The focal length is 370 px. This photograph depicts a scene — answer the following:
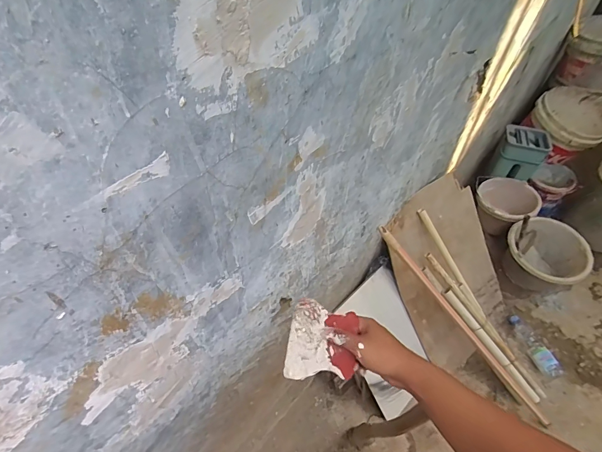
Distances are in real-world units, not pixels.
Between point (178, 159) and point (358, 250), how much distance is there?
2.441 feet

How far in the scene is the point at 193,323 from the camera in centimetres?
51.5

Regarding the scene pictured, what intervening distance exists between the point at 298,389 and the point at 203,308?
2.838ft

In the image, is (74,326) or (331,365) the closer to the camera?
(74,326)

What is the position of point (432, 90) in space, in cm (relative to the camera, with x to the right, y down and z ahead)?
(27.4, -28.5, 78.7)

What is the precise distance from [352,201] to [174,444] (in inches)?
23.77

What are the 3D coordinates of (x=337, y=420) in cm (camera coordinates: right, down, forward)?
(12.6, 69.3, 131.5)

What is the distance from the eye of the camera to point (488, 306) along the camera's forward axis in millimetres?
1509

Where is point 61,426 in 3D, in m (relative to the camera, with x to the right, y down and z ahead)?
(-0.276, 0.231, 0.404)

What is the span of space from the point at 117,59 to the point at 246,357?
651 mm

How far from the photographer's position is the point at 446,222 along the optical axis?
4.253 ft

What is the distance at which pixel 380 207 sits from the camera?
37.31 inches

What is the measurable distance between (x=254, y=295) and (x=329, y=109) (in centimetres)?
32.8

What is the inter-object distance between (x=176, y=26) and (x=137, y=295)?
26.9cm

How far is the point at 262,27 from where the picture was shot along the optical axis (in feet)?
1.06

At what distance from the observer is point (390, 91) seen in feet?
2.03

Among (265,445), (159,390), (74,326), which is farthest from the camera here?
(265,445)

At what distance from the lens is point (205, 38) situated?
284mm

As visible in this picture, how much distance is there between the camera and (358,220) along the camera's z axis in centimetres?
86.3

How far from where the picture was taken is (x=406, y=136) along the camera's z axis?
81.4 cm

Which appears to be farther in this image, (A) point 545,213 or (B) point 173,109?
(A) point 545,213

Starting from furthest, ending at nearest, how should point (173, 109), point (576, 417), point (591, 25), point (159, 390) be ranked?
point (591, 25) → point (576, 417) → point (159, 390) → point (173, 109)

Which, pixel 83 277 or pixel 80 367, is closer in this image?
pixel 83 277
